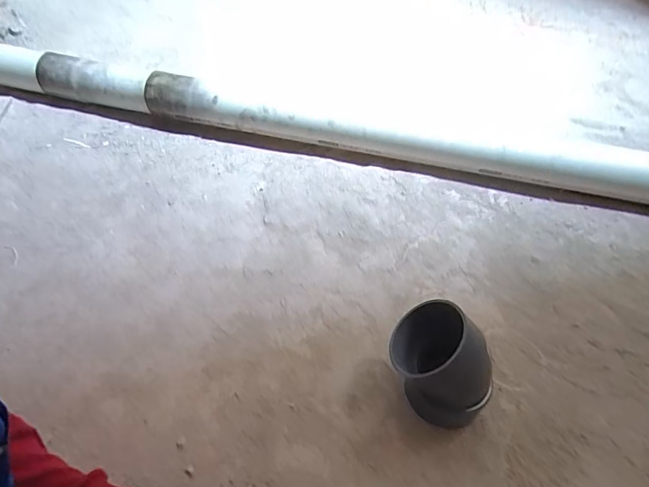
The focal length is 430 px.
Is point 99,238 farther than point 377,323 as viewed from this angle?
Yes

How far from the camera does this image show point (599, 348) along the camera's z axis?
609mm

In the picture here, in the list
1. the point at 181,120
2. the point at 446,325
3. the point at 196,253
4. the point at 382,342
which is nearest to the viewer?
the point at 446,325

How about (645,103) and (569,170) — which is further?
(645,103)

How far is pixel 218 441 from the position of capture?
1.610 ft

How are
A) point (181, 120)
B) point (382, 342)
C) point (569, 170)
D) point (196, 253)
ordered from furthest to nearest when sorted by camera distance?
1. point (181, 120)
2. point (569, 170)
3. point (196, 253)
4. point (382, 342)

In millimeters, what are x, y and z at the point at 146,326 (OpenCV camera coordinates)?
(-255, 119, 596)

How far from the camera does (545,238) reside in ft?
2.445

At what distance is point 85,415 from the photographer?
501 millimetres

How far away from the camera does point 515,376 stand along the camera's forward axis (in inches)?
22.51

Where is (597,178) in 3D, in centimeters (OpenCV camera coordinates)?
(49.4, -11.8, 79.2)

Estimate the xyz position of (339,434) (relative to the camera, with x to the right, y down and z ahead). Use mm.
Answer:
(17, 227, 505)

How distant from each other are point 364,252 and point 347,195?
0.463ft

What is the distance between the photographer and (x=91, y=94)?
93.4cm

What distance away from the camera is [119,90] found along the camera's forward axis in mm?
899

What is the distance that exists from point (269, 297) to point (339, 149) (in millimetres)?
374

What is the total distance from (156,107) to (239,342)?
1.934 ft

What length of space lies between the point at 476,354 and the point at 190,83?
2.424ft

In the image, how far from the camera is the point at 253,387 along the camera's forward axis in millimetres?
540

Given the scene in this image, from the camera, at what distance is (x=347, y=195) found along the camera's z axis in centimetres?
79.0

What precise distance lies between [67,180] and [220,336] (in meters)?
0.480

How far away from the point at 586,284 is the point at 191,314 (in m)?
0.605
